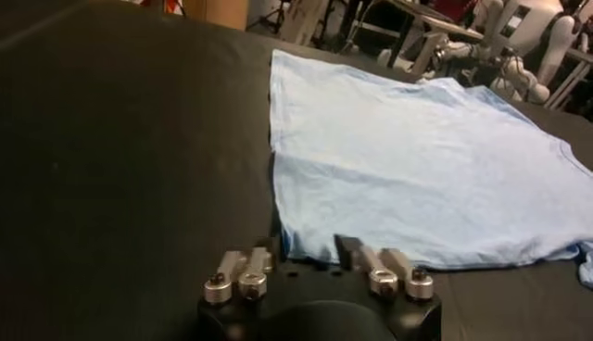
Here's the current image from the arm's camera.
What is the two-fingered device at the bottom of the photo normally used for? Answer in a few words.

Gripping and picking up objects.

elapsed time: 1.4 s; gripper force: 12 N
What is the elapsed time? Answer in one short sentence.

The elapsed time is 1.4 s.

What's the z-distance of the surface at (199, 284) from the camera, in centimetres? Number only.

20.1

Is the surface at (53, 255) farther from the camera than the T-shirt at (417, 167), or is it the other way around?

T-shirt at (417, 167)

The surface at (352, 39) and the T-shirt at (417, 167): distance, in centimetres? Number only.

390.4

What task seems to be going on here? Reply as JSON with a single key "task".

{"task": "handling or folding a piece of clothing"}

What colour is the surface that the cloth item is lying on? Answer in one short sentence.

The surface is black.

